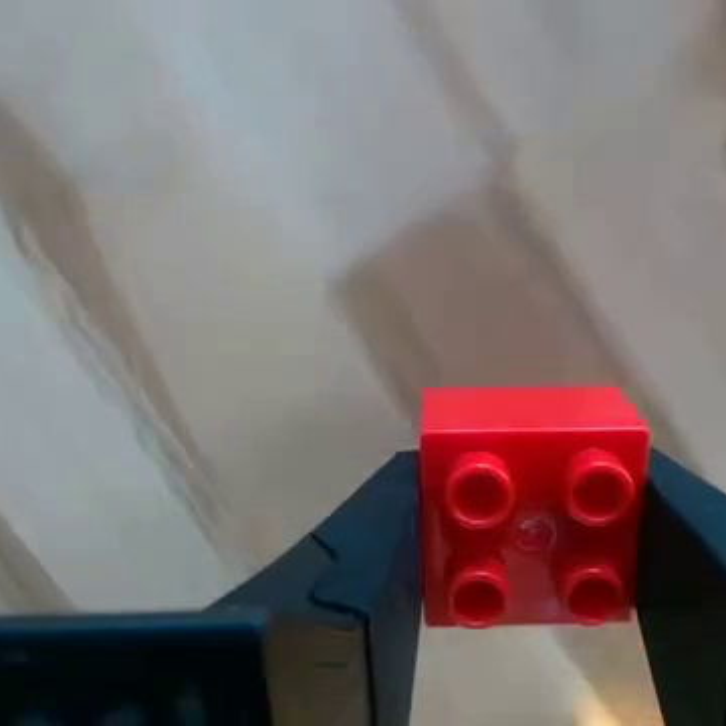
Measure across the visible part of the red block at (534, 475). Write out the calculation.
True size: about 3.4 cm
Edges: (533, 390), (537, 622)
Size in the image = sqrt((537 - 533)^2 + (622 - 390)^2) = 232 px
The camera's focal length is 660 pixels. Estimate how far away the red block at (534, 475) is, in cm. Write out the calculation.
Distance from the camera = focal length * true size / size in the image = 660 * 3.4 / 232 = 9.7 cm
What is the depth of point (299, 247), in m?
0.12
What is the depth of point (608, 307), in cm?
12.3
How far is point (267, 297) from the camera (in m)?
0.13
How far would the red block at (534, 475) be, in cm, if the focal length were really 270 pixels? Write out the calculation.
Distance from the camera = focal length * true size / size in the image = 270 * 3.4 / 232 = 4.0 cm
